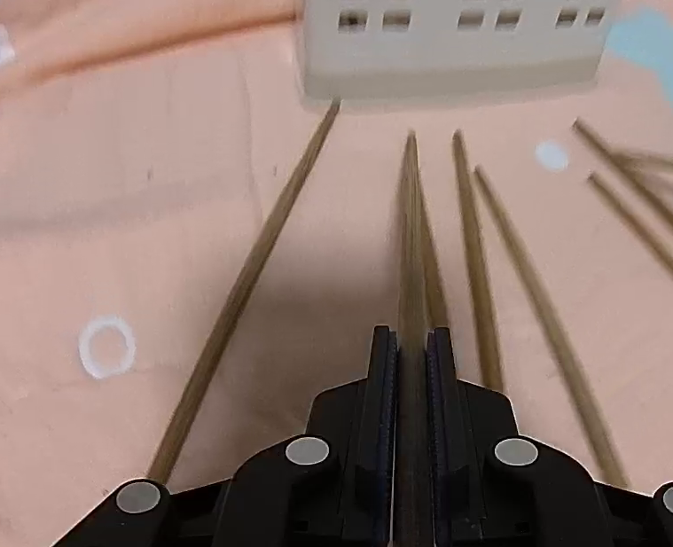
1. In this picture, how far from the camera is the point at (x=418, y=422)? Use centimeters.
12.0 cm, roughly.
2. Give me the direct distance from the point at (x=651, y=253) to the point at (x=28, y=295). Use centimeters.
I'd say 28.4 cm.
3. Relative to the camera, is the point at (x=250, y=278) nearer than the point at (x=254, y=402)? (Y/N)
N
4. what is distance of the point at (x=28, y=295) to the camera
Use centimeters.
21.2 cm.
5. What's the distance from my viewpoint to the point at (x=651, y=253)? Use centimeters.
Somewhere near 22.8 cm.
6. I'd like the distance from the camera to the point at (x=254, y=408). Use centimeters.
19.1 cm.
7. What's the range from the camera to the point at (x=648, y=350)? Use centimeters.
Somewhere near 19.9 cm.
